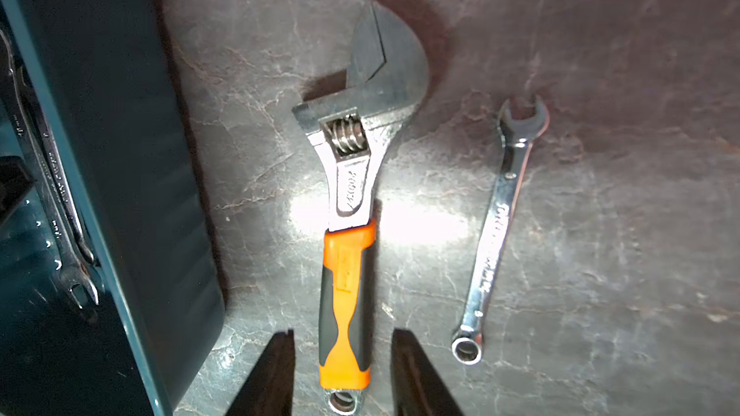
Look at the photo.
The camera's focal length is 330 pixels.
State whether the small combination wrench at column 497, row 227 appears left or right of the gripper. Answer: right
gripper pushed 1.4 inches where it points... still short of the orange-handled adjustable wrench at column 347, row 203? Yes or no? Answer: yes
How far to the side of the end effector does the orange-handled adjustable wrench at column 347, row 203 lie? Answer: right 0.1 inches
Does the TCP fall short of the small combination wrench at column 497, row 227 after 1.1 inches along its heading? Yes or no? Answer: yes
